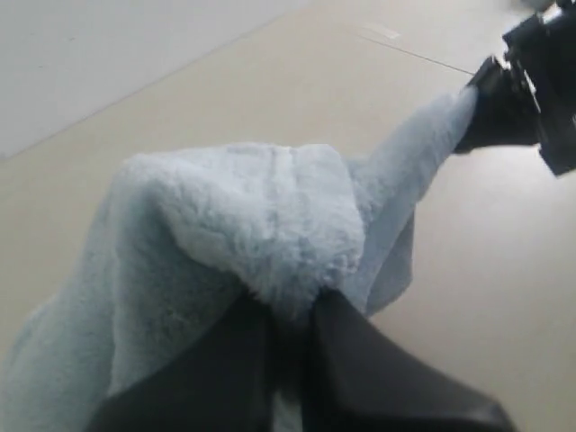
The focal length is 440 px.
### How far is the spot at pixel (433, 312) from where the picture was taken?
The camera is 0.400 m from the spot at pixel (433, 312).

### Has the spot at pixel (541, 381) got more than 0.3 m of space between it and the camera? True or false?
True

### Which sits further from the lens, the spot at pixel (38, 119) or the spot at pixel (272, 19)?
The farther one is the spot at pixel (272, 19).

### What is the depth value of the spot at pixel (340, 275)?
It's roughly 0.104 m from the lens.

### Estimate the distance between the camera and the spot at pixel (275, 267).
The spot at pixel (275, 267) sits about 0.101 m away.

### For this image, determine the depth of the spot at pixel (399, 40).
It's roughly 0.786 m from the lens.

